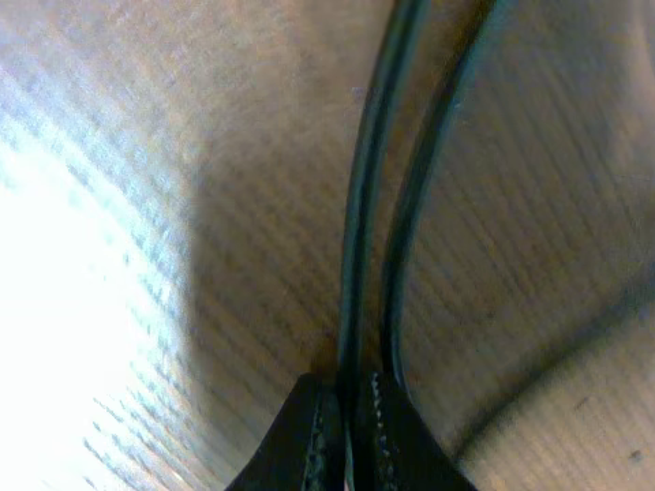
Input: how much farther is the spot at <539, 348> compared to the spot at <255, 49>
A rough figure will do. Tell me briefly.
Output: 3 centimeters, approximately.
Input: Can you tell how far the spot at <373, 287> is from the camera? A rough figure will do. Tell me briefly.
Output: Roughly 9 centimeters from the viewpoint.
Input: the spot at <98, 195> further than 10 centimeters from cam
Output: No
Input: What's the range from the camera to the spot at <551, 135>? A rough figure will do. Tell me briefly.
Output: It's about 9 centimeters away.
Input: how far away is the spot at <204, 280> from the camera in this shot
A rough figure will do. Tell me briefly.
Output: The spot at <204, 280> sits about 9 centimeters away.
Input: Give me the range from the camera to the spot at <183, 261>. A rough figure will do. Tell me briefly.
Output: Maybe 8 centimeters.
